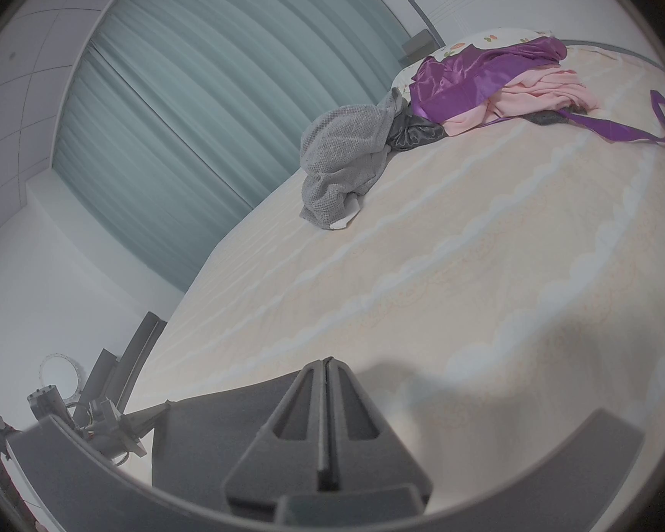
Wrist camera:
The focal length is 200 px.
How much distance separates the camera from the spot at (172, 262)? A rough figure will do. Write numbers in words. one hundred eighty centimetres
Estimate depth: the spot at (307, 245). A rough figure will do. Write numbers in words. twenty-eight centimetres
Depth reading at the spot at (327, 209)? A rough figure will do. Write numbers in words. twenty-four centimetres
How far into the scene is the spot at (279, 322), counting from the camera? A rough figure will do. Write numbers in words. twenty-one centimetres
